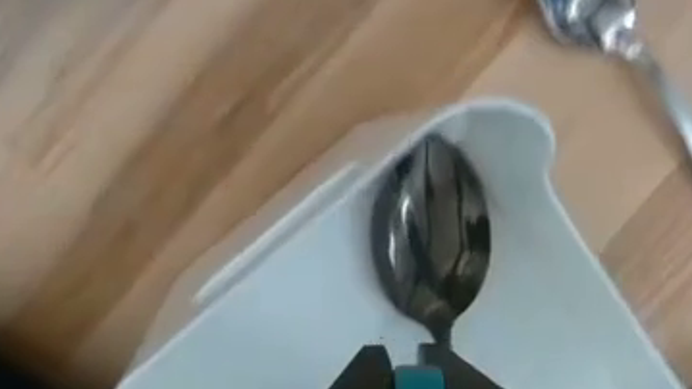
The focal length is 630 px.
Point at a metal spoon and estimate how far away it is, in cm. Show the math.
Location: (428, 222)
Endpoints: (373, 248), (488, 235)
Apparent size = sqrt((488 - 373)**2 + (248 - 235)**2) = 116 px
Real size ~ 4.0 cm
Depth = focal length * real size / apparent size = 630 * 4.0 / 116 = 21.7 cm
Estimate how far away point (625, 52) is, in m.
0.229
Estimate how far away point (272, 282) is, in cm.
22.9
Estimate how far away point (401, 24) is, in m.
0.212
